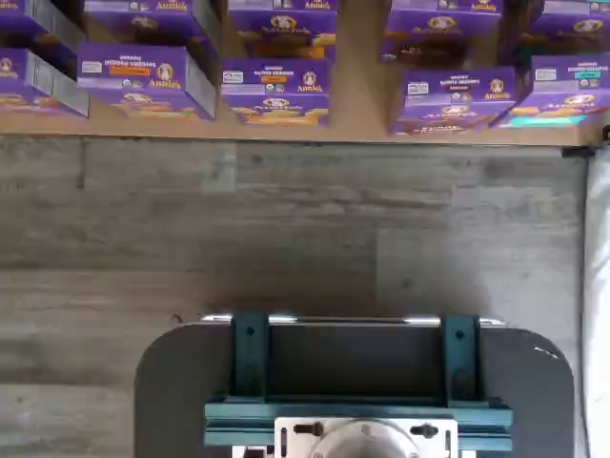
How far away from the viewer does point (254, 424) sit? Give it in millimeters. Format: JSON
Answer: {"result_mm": 622}
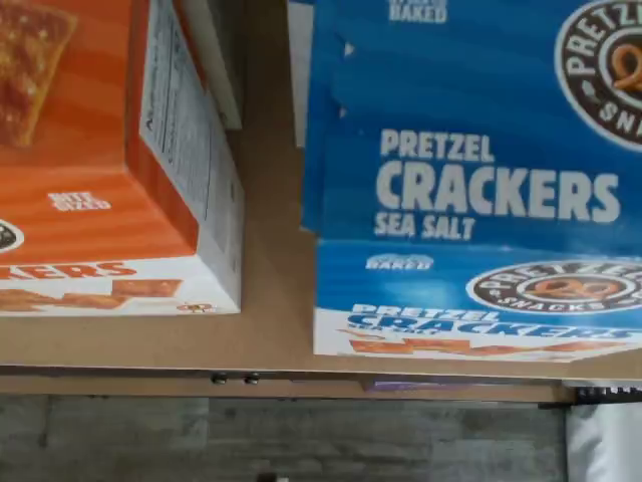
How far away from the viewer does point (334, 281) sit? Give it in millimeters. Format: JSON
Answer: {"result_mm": 166}
